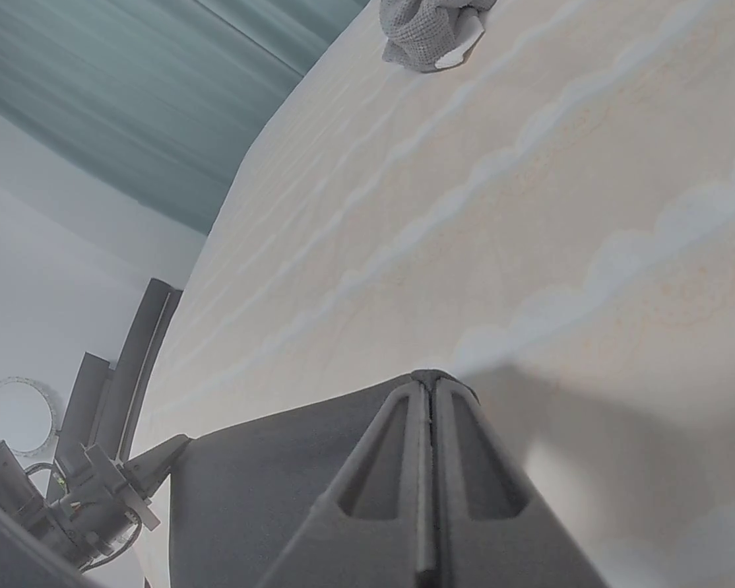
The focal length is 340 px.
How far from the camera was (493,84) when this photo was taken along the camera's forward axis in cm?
16.3

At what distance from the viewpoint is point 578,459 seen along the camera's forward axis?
0.264ft

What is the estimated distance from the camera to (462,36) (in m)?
0.200

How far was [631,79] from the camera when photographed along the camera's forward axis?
9.0cm

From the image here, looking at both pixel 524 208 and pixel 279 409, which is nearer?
pixel 524 208

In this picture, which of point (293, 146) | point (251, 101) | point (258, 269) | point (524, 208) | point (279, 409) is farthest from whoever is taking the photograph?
point (251, 101)

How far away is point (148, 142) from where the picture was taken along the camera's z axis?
1.816 meters

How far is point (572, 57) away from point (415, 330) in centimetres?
15.1

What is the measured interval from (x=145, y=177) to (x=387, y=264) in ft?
8.370

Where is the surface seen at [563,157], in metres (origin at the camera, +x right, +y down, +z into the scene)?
(0.076, -0.051, 0.111)

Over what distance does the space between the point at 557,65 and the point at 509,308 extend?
0.123 m

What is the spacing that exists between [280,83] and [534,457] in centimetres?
178.4

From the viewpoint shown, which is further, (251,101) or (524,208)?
(251,101)

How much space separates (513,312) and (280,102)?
179.4 cm

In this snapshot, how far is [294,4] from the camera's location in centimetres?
110.4

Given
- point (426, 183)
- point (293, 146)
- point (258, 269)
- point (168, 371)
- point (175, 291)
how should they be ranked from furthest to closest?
point (175, 291) → point (168, 371) → point (293, 146) → point (258, 269) → point (426, 183)

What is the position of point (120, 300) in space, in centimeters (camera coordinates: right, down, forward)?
(-182.8, 12.9, 232.2)

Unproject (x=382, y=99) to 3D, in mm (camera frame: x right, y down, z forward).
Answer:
(10, -186, 295)

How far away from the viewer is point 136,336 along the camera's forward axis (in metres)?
2.101

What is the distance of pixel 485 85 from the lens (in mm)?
168

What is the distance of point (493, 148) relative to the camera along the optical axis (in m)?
0.146

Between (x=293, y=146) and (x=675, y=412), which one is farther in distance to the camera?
(x=293, y=146)

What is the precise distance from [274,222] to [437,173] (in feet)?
0.953
